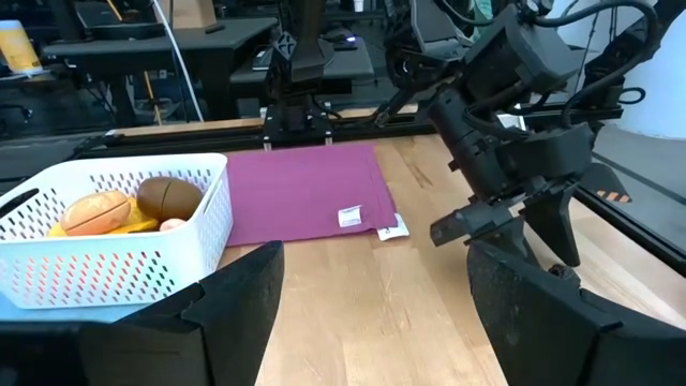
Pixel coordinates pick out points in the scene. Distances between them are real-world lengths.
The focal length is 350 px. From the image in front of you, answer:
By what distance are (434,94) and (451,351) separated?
0.783 feet

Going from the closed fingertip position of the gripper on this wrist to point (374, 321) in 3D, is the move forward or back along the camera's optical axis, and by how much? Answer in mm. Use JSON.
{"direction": "forward", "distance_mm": 180}

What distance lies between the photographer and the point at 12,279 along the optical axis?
0.28 metres

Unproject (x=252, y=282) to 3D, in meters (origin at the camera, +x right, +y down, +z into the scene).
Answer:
(-0.021, 0.020, 0.079)

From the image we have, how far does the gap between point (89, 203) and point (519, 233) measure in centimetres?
38.8

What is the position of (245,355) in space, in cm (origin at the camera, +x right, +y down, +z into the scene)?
(-2.3, 3.6, 7.8)

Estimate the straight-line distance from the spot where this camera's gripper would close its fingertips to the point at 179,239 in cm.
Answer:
21.3

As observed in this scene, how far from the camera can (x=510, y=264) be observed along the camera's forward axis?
87 mm

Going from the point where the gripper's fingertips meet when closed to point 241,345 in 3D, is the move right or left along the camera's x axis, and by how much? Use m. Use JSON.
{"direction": "left", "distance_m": 0.033}

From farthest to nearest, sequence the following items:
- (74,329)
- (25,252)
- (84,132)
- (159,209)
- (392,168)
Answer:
(84,132) → (392,168) → (159,209) → (25,252) → (74,329)

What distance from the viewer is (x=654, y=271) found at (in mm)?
327

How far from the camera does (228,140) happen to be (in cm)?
60.9

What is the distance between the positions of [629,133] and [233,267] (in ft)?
11.50

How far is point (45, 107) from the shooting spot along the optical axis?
295.3cm

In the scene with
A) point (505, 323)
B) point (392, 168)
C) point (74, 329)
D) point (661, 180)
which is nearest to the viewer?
point (74, 329)

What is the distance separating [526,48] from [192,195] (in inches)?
13.39

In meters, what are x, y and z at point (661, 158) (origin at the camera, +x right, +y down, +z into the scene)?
(2.139, -0.260, 2.326)

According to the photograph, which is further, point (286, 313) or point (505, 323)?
point (286, 313)

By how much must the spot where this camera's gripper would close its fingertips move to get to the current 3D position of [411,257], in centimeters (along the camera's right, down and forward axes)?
(5.6, 4.4, 24.6)

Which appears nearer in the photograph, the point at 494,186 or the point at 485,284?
the point at 485,284

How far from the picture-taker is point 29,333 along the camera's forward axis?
3.5cm

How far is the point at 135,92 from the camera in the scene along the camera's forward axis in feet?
6.88

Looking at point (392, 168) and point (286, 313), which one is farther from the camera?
point (392, 168)

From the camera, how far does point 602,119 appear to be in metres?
0.68

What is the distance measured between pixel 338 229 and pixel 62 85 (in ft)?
5.70

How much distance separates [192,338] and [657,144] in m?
3.39

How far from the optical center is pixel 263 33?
1021mm
